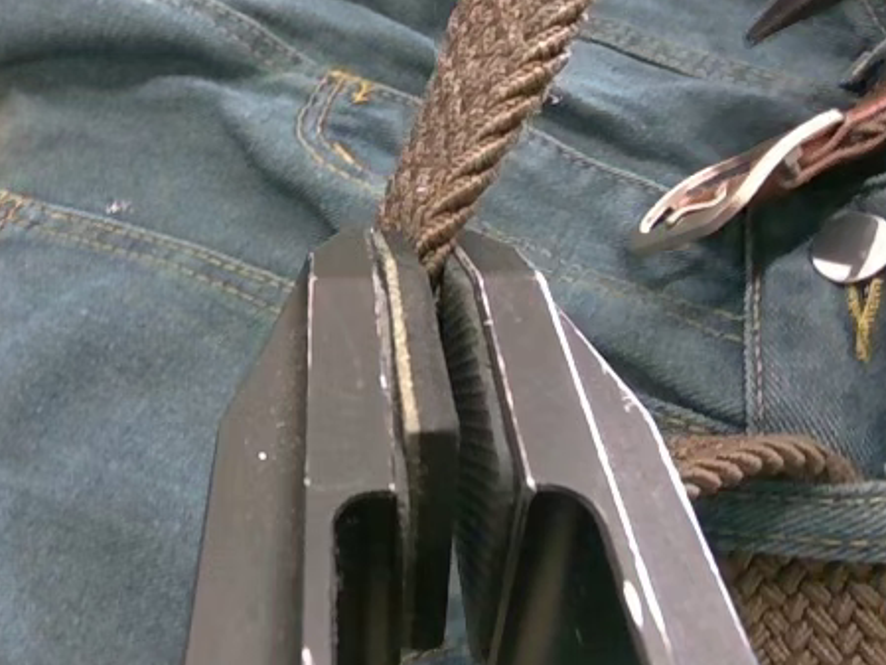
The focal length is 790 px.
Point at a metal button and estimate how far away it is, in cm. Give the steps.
Pixel: (855, 245)
Endpoints: (824, 276), (882, 218)
Size in pixels = √((882 − 824)² + (276 − 218)²) = 82 px
Physical size ≈ 1.8 cm
Depth = focal length × physical size / size in pixels = 790 × 1.8 / 82 = 17.3 cm
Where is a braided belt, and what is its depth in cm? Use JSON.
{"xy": [510, 62], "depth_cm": 9.2}
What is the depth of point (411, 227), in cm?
9.1
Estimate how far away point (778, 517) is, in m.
0.142
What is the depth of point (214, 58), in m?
0.266
